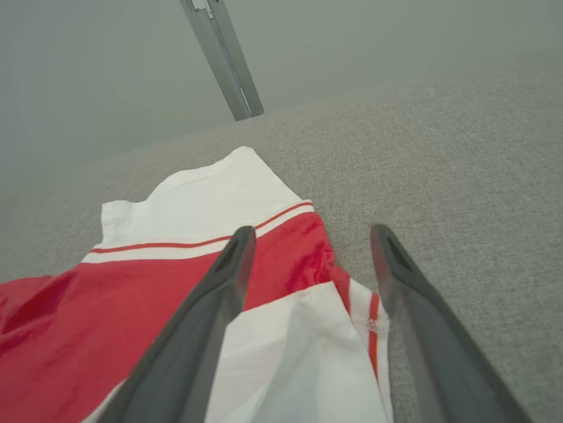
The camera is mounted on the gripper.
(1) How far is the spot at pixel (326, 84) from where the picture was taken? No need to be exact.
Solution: 59 cm
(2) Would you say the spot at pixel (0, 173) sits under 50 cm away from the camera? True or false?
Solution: false
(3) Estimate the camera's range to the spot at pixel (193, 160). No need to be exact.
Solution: 30 cm
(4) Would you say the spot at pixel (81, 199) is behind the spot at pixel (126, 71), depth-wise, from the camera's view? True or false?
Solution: false
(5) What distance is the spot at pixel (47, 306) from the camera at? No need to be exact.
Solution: 20 cm
